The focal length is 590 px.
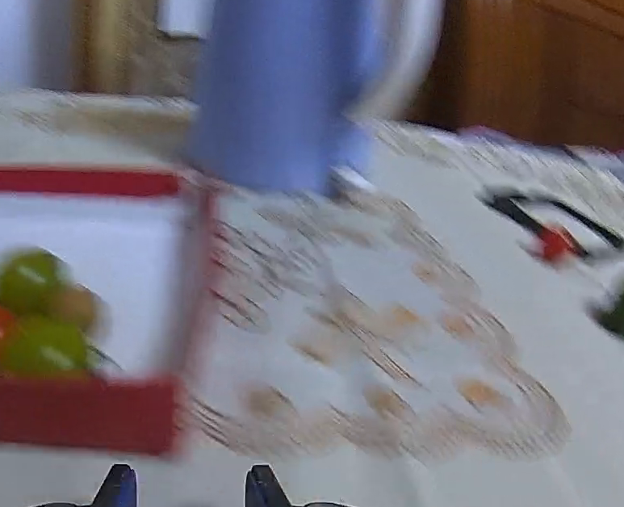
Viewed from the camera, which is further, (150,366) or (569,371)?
(569,371)

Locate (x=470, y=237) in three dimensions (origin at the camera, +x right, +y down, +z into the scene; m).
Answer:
(0.114, -0.013, 0.426)

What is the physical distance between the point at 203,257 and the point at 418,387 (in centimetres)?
11.5

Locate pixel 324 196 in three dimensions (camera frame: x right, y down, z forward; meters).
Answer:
(0.010, -0.042, 0.446)

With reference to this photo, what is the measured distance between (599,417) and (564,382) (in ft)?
0.092

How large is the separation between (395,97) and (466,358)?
0.199 meters

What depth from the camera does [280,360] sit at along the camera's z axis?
0.256 meters

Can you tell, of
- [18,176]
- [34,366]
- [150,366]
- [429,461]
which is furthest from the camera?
[18,176]

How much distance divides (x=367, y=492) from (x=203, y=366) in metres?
0.088

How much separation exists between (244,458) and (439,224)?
0.922ft

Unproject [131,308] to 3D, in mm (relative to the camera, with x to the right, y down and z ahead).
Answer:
(-83, 25, 269)

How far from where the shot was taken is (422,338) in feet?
0.955

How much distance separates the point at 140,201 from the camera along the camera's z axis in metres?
0.340

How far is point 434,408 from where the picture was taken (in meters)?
0.243

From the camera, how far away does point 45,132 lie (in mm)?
509

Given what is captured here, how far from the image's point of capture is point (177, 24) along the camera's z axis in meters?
0.893

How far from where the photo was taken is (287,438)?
213 millimetres

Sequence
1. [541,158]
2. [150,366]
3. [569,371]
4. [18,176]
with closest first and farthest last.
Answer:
[150,366] < [569,371] < [18,176] < [541,158]

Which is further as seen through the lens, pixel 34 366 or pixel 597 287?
pixel 597 287

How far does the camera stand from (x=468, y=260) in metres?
0.387

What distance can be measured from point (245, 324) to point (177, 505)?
0.112m

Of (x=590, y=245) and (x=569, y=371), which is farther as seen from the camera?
(x=590, y=245)

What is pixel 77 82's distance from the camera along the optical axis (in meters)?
0.885
